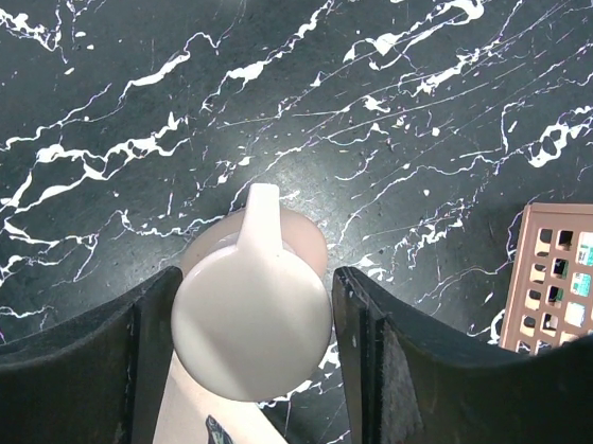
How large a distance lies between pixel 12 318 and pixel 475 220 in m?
0.38

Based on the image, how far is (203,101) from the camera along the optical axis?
0.32 m

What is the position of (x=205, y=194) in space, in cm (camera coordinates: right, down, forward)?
(-7.1, -2.1, 32.1)

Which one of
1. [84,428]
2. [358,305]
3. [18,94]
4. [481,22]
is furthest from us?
[481,22]

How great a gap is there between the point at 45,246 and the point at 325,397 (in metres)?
0.25

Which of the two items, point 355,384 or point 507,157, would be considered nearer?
point 355,384

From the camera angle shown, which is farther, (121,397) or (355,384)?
(355,384)

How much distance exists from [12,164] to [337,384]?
0.31 metres

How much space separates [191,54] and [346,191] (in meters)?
0.16

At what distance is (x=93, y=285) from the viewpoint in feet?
1.03

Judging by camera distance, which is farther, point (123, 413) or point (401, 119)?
point (401, 119)

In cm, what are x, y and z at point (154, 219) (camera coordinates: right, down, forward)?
(-11.0, -0.2, 31.8)

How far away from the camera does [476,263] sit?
34.6cm

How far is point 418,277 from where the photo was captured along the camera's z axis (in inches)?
13.46

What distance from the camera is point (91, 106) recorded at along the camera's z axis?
30.9cm

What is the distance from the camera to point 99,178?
0.31m

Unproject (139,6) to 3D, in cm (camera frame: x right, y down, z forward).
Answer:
(-11.8, -16.2, 30.9)

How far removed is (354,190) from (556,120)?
0.18 m

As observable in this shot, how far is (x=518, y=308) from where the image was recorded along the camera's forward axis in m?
0.34

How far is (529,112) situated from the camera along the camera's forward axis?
0.34 metres

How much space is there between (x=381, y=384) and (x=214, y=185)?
0.832ft

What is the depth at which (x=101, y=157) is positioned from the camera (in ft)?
1.02

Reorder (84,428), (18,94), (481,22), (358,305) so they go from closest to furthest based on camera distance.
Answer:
1. (84,428)
2. (358,305)
3. (18,94)
4. (481,22)
